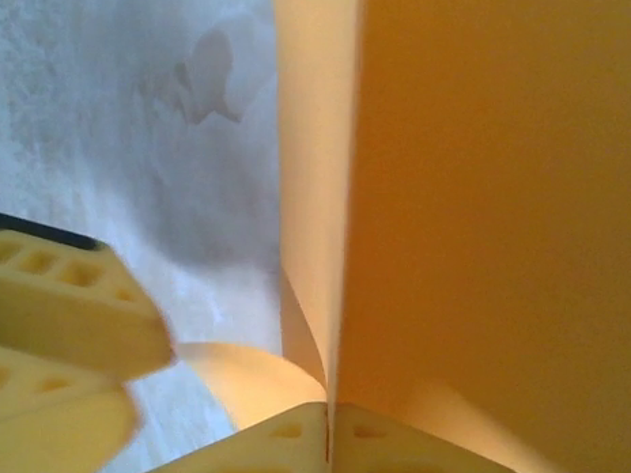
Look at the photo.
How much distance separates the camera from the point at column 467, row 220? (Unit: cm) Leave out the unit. 9
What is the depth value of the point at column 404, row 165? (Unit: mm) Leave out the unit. 98
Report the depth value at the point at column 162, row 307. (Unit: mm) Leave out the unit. 225
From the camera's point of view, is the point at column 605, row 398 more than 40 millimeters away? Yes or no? Yes
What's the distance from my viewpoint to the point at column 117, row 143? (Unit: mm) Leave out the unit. 241
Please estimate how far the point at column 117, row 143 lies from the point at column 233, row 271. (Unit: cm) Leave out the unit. 11
